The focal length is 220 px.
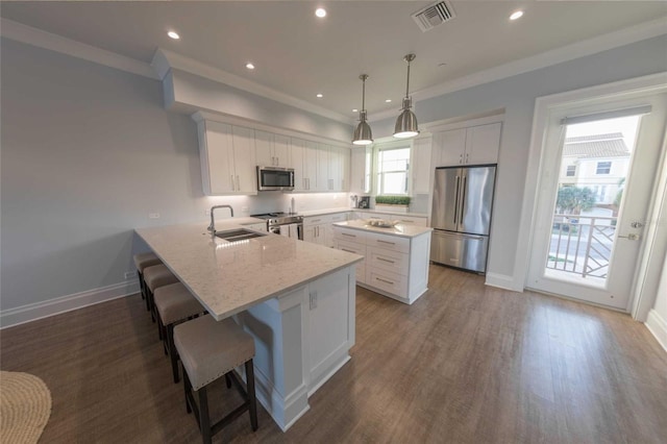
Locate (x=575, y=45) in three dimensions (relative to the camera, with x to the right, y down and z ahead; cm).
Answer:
(273, -199, 250)

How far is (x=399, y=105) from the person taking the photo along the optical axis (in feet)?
14.6

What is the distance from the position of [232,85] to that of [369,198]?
3.72 m

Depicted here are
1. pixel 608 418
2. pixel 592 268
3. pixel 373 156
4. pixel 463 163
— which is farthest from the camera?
pixel 373 156

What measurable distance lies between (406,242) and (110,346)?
3196 mm

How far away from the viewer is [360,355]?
200cm

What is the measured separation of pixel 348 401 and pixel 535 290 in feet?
10.6

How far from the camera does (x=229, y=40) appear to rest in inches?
96.6

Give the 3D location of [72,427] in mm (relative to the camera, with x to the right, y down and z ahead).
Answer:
(-1653, 1303, 1406)

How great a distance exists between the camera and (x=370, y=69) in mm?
3039

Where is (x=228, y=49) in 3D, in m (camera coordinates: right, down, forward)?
(-1.24, -2.04, 2.62)

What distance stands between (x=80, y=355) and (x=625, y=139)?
600 centimetres

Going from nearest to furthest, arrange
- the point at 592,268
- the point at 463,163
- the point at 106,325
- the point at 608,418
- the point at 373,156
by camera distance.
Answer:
the point at 608,418, the point at 106,325, the point at 592,268, the point at 463,163, the point at 373,156

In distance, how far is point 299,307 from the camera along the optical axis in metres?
1.37

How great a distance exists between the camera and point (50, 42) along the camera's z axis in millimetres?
2396

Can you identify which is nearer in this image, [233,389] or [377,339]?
[233,389]

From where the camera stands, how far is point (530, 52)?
8.81 feet

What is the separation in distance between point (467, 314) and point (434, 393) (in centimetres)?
132

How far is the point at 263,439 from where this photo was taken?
4.40 ft

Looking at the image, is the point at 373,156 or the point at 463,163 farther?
the point at 373,156

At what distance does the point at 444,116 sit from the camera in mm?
3596

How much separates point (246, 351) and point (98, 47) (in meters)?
3.83

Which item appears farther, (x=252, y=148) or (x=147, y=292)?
(x=252, y=148)
